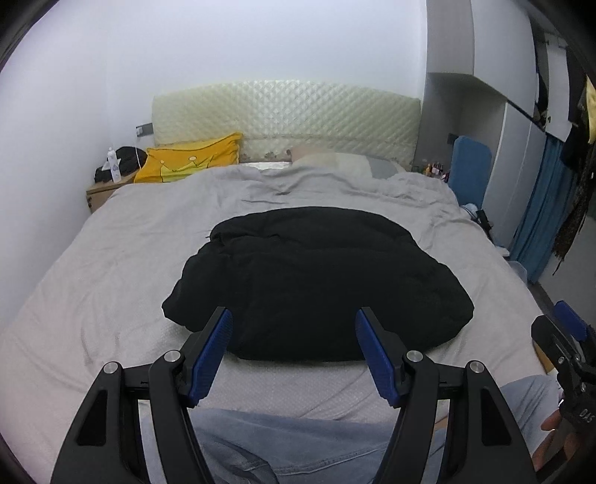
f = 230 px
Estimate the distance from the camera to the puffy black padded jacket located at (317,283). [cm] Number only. 34.6
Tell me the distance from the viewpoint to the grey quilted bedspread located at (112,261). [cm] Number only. 53.5
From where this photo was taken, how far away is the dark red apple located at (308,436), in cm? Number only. dark red apple not visible
